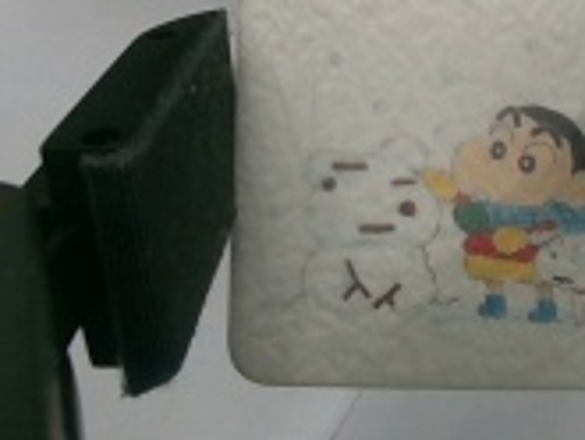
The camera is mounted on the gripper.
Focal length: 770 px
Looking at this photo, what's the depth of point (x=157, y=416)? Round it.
20 centimeters.
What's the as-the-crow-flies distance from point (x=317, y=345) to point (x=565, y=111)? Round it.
4 centimeters.
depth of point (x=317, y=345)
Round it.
9 centimeters.
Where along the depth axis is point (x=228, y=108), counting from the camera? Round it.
9 centimeters.
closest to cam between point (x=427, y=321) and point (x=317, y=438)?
Point (x=427, y=321).
